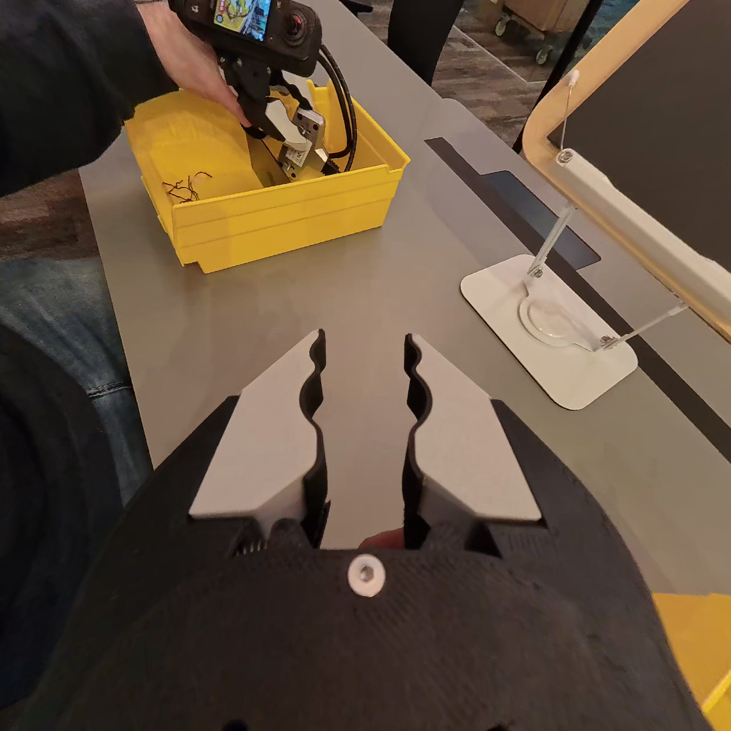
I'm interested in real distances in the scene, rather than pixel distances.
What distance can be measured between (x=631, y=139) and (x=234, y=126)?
47.0 cm

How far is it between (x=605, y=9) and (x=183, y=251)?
19.378 ft

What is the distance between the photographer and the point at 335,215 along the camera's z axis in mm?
400

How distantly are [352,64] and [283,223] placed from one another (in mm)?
650

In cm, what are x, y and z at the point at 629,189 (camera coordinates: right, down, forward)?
(23.1, -15.4, 26.9)

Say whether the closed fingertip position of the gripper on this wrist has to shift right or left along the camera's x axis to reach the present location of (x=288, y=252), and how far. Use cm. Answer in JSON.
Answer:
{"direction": "left", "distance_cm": 10.6}

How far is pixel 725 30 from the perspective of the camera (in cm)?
24.8

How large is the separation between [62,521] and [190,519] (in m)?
0.30

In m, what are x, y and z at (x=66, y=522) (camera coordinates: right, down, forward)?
(-0.245, 0.129, 0.251)

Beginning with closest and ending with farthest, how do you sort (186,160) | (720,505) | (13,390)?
1. (13,390)
2. (720,505)
3. (186,160)

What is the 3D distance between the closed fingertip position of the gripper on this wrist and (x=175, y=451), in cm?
9.7

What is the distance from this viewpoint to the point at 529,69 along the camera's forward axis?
274.7 cm

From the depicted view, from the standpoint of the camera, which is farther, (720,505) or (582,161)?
(720,505)

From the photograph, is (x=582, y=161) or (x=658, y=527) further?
(x=658, y=527)

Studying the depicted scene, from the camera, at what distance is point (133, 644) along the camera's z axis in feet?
0.14

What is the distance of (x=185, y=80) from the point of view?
31.5 cm

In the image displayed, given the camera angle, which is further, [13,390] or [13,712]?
[13,390]

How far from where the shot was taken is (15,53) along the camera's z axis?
24.9cm

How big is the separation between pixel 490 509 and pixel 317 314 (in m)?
0.34

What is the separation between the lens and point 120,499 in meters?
0.28

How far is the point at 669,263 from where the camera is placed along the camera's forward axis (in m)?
0.25

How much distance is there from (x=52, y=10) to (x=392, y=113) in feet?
1.83

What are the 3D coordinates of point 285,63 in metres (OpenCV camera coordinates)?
(-0.073, -0.274, 0.278)

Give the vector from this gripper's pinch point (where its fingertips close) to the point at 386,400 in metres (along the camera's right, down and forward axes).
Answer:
(0.023, 0.054, 0.188)

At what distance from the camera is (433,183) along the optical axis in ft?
1.80

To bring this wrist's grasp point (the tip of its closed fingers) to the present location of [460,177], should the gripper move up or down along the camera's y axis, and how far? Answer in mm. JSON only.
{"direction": "up", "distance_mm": 333}

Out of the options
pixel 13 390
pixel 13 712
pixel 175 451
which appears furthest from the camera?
pixel 13 390
